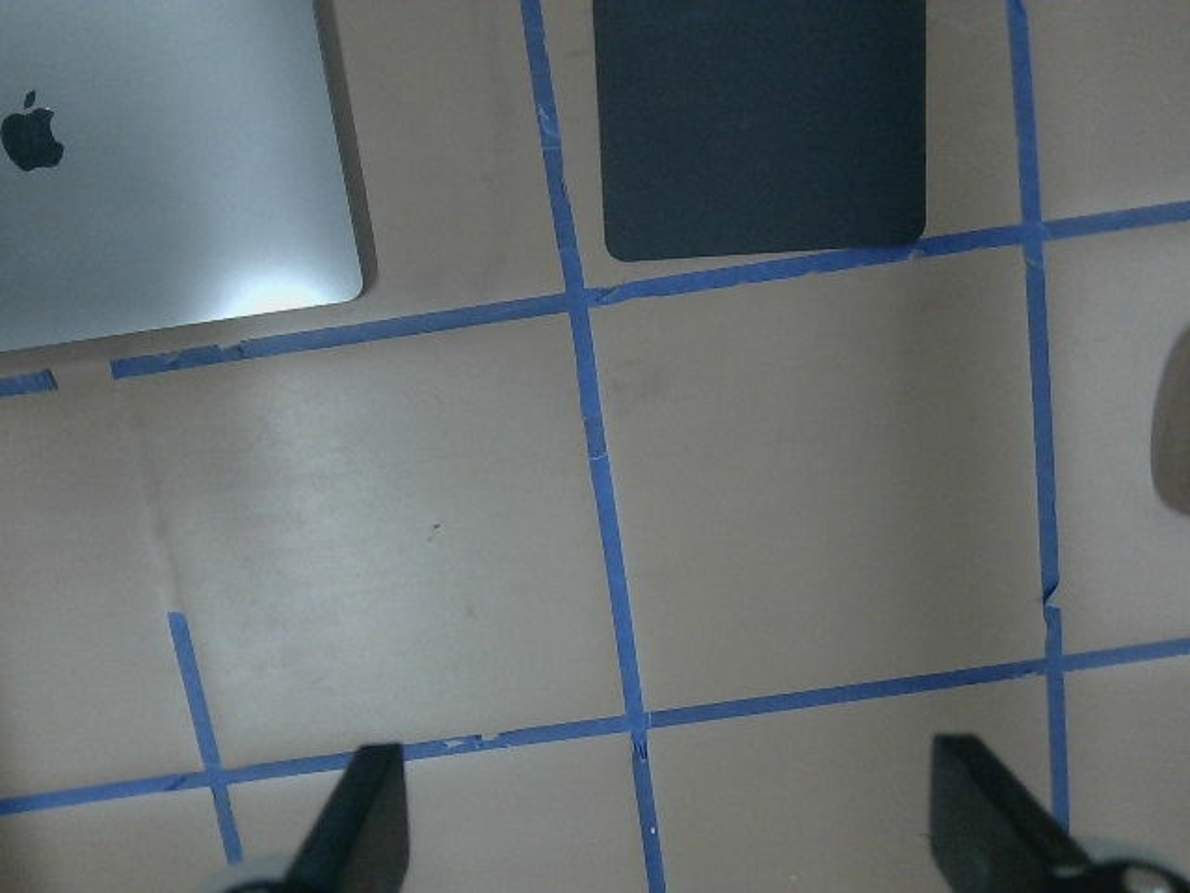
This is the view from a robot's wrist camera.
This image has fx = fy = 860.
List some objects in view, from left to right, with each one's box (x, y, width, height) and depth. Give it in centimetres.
1. silver laptop: [0, 0, 363, 350]; 43.3 cm
2. black square mat: [593, 0, 333, 260]; 43.7 cm

